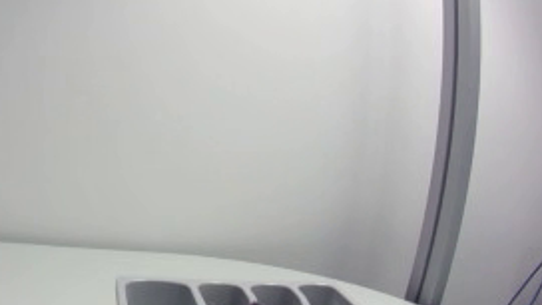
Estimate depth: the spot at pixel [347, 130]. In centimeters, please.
about 90.7cm
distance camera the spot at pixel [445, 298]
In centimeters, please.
about 105.6cm
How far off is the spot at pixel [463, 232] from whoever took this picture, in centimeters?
about 104.8cm
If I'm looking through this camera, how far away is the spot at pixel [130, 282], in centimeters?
about 47.4cm
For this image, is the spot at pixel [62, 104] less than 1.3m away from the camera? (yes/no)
yes
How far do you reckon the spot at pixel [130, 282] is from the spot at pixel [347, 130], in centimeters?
about 56.5cm
